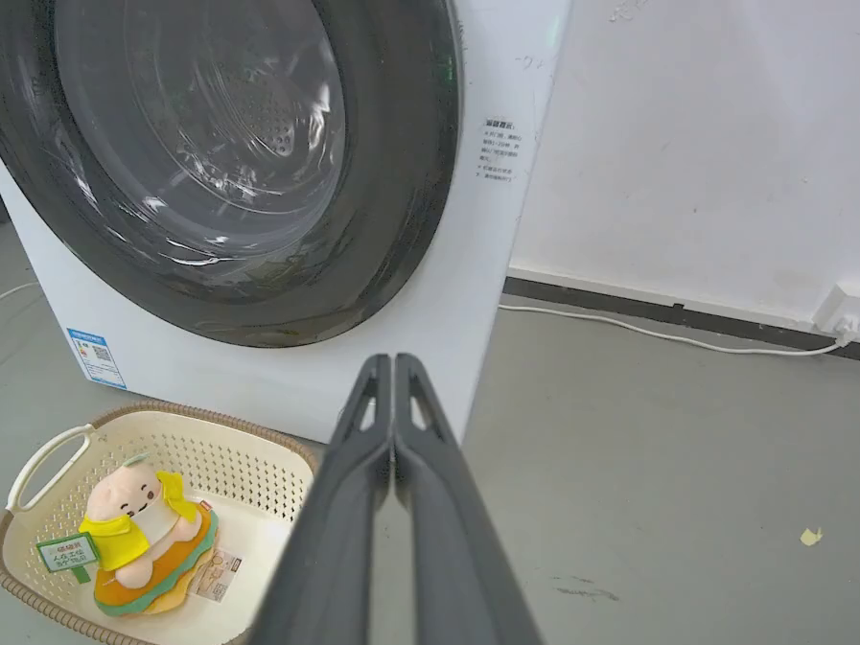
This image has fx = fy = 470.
Q: Where would the plush toy land, bottom or top, once the image is given a quarter-turn clockwise?
A: top
Q: Should a planner that only sees the left half of the picture be able to grasp the plush toy?
A: yes
